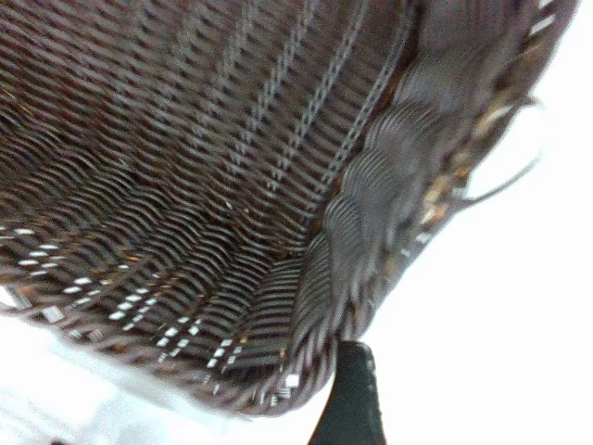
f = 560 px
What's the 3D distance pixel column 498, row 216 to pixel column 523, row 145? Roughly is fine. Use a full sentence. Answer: Measured point to point, pixel column 498, row 216 and pixel column 523, row 145 are 42 mm apart.
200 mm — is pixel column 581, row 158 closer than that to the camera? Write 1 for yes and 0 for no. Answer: 0
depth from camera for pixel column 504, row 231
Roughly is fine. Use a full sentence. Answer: In camera coordinates, pixel column 504, row 231 has a depth of 327 mm.
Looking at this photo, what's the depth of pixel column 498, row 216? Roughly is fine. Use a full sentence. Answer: Along the camera's viewing axis, pixel column 498, row 216 is 325 mm out.
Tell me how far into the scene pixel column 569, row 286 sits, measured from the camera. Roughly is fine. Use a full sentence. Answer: The camera is separated from pixel column 569, row 286 by 331 mm.
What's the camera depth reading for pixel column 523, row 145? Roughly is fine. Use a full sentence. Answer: From the lens, pixel column 523, row 145 is about 311 mm away.
